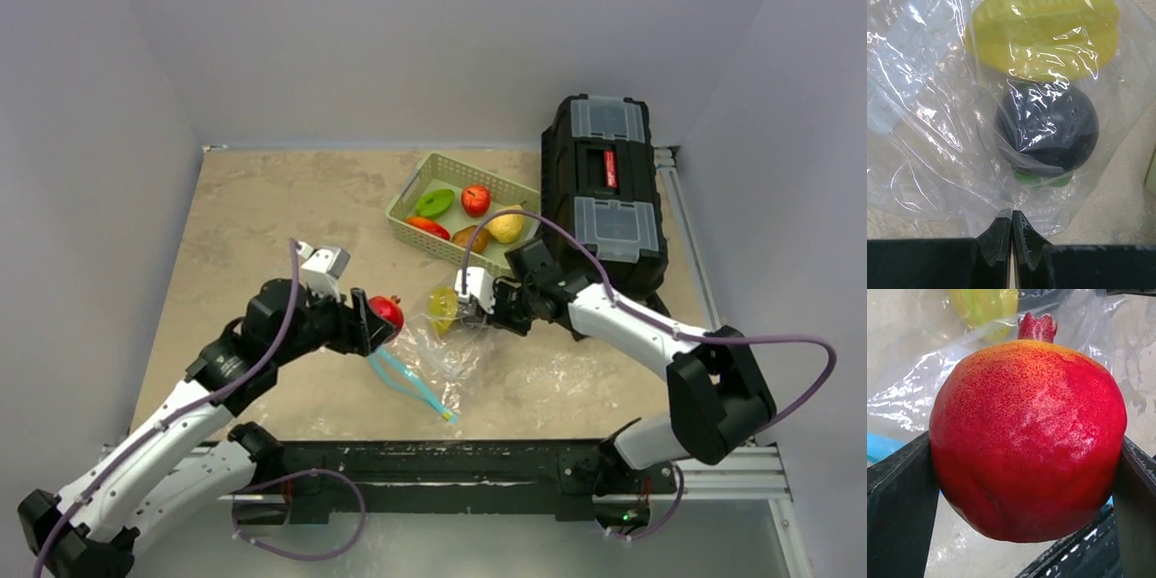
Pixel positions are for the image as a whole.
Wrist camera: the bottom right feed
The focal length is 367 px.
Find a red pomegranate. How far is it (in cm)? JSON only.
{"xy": [1028, 438], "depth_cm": 10.6}
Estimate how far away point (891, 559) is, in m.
0.091
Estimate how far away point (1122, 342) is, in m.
0.447
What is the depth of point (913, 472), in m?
0.105
